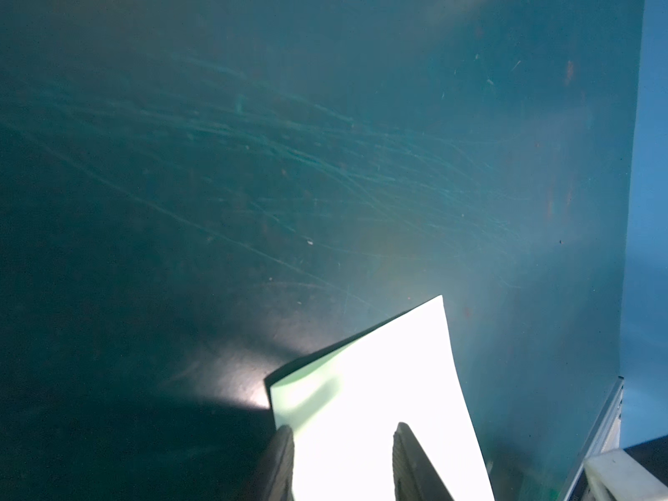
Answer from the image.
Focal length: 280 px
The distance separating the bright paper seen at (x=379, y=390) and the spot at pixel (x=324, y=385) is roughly 31mm.
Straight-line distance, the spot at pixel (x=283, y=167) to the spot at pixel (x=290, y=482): 91mm.
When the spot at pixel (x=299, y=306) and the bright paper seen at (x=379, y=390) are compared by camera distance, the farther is the bright paper seen at (x=379, y=390).
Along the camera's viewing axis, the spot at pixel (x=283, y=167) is 89mm out.
